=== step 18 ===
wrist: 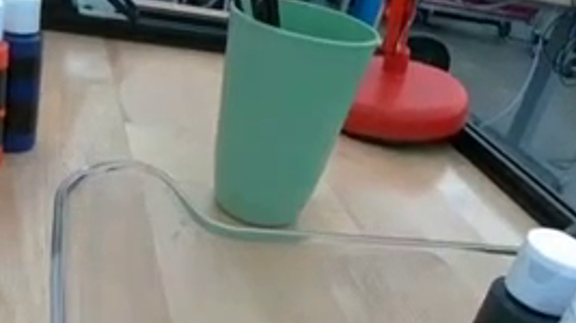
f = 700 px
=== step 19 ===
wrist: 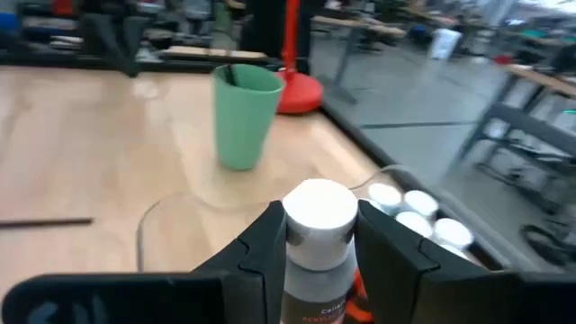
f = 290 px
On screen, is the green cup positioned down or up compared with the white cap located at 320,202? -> up
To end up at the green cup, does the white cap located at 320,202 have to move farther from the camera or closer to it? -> farther
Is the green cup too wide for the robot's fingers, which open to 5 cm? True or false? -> true
